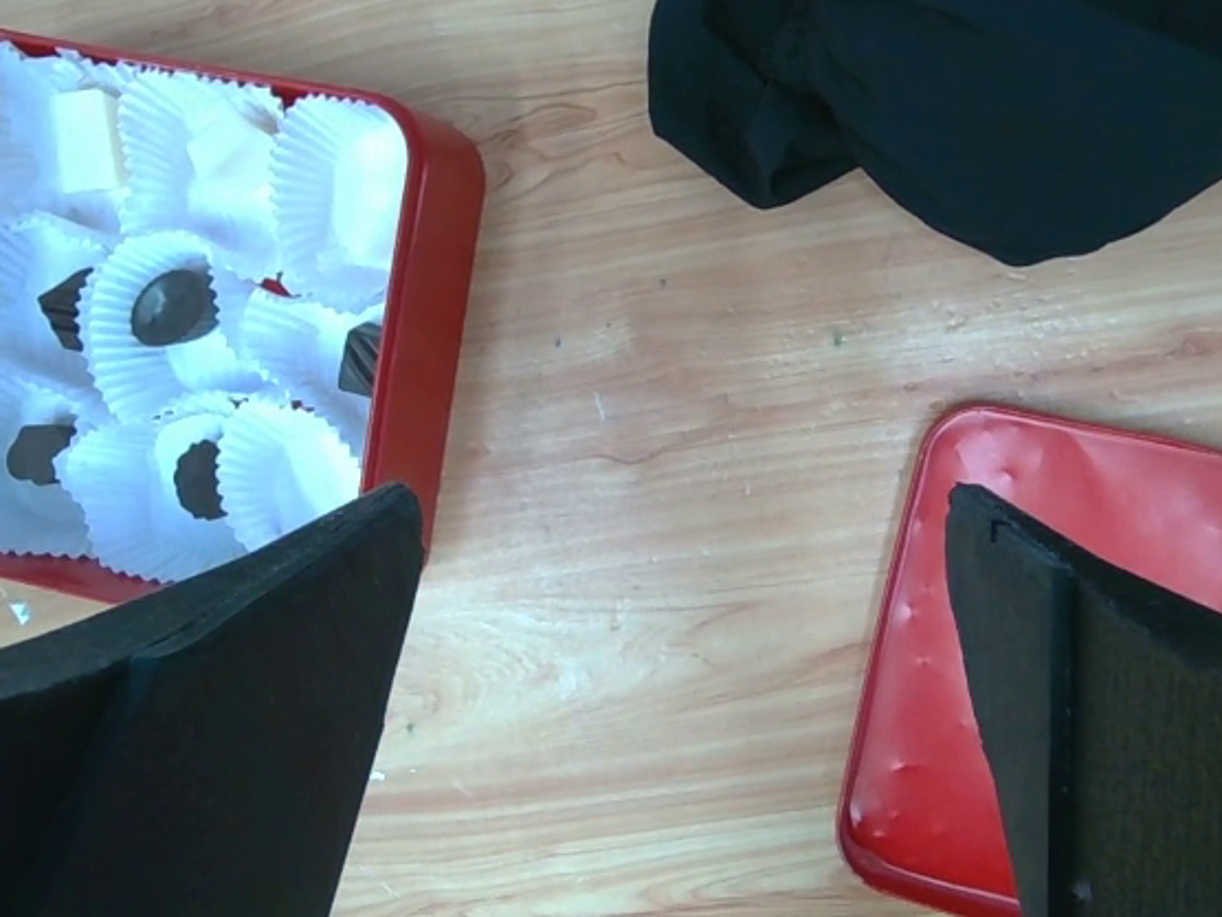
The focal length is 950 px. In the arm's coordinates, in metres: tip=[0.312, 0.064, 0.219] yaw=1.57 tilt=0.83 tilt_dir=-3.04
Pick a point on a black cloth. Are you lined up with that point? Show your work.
Black cloth: at (1040, 36)
Going straight down, the gripper lands at: (768, 414)
Gap right in the image ≈ 0.079 m
Gap up in the image ≈ 0.108 m
Image right, in the arm's axes = (cos(yaw), sin(yaw)) = (cos(1.57), sin(1.57)) = (0.001, 1.000)
Image up, in the arm's axes = (-sin(yaw), cos(yaw)) = (-1.000, 0.001)
Move = gap right × image right + gap up × image up = 0.079 × (0.001, 1.000) + 0.108 × (-1.000, 0.001) = (-0.108, 0.079) m
New position = tip + move = (0.312, 0.064) + (-0.108, 0.079) = (0.204, 0.143) m
Length of the move = √((-0.108)² + 0.079²) = 0.134 m
Lined up (within 0.02 m)? 0.134 ≥ 0.02, so no
